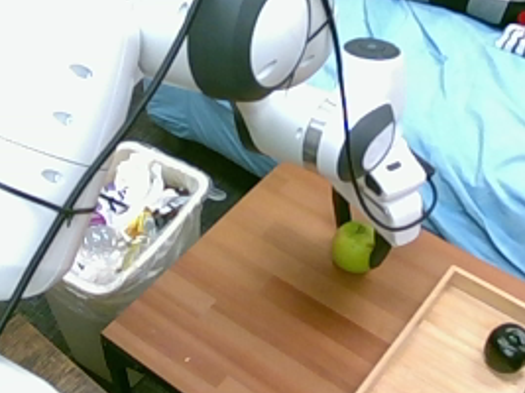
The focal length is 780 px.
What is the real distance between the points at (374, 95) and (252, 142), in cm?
15.2
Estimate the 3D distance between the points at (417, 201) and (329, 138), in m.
0.182
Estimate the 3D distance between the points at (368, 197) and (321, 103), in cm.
19.4
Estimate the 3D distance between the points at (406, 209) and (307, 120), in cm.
19.2
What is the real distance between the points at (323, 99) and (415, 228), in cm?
23.0
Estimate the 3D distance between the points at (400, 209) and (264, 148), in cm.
19.3
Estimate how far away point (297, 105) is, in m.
0.896
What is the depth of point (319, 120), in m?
0.878
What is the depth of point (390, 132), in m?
0.897
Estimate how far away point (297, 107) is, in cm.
89.4
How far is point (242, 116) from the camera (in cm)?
90.1
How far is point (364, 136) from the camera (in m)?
0.863
